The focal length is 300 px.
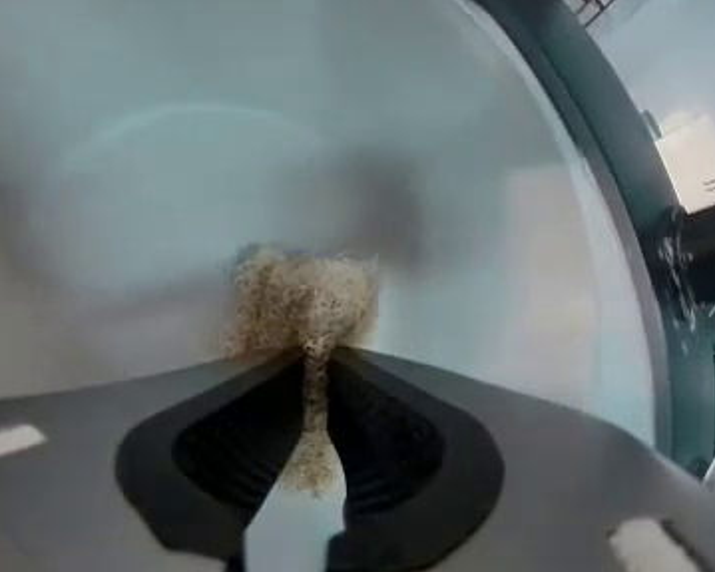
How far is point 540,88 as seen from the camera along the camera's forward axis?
0.118 meters

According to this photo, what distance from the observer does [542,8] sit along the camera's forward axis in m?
0.124

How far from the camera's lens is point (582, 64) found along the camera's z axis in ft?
0.430

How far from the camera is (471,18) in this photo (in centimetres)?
9.7

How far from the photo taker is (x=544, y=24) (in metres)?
0.123

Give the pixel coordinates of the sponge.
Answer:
[305, 295]
